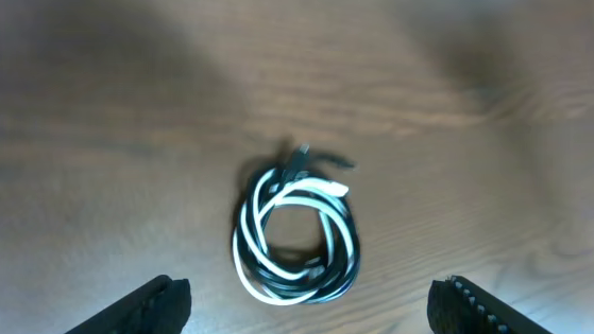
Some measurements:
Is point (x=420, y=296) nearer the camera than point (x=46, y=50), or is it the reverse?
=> Point (x=46, y=50).
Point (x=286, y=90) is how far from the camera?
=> ~299 mm.
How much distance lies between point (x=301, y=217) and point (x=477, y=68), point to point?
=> ~339 mm.
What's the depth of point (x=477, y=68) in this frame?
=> ~454 mm.
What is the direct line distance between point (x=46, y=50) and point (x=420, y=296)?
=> ~367 mm.
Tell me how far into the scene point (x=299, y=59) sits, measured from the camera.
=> ~311 mm.
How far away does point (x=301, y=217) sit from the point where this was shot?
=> ~288 mm.
